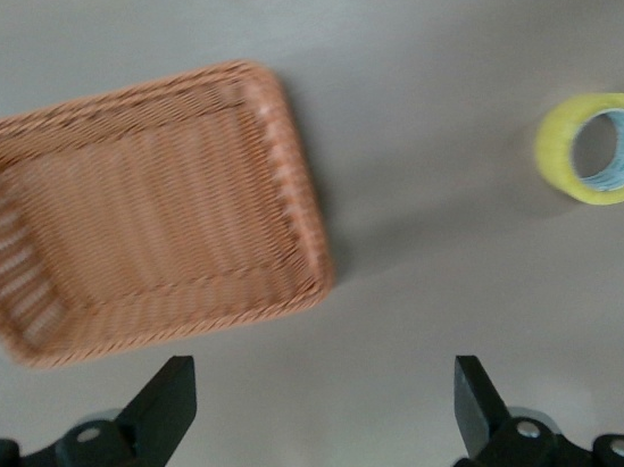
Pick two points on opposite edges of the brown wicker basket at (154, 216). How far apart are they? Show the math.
Physical size ≈ 24.3 cm
Edge pixels: (110, 92), (172, 338)
Apparent size = √((172 − 110)² + (338 − 92)²) = 254 px
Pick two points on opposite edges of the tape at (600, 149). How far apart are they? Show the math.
Physical size ≈ 11.0 cm
Edge pixels: (600, 93), (600, 205)
Apparent size = 205 − 93 = 112 px
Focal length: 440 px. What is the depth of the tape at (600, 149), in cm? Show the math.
Distance = focal length × physical size ÷ apparent size = 440 × 11.0 ÷ 112 = 43.2 cm
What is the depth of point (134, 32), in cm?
43.0
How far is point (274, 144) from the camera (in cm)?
39.1
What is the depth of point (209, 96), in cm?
40.6
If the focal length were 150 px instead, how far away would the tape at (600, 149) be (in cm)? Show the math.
Distance = focal length × physical size ÷ apparent size = 150 × 11.0 ÷ 112 = 14.7 cm
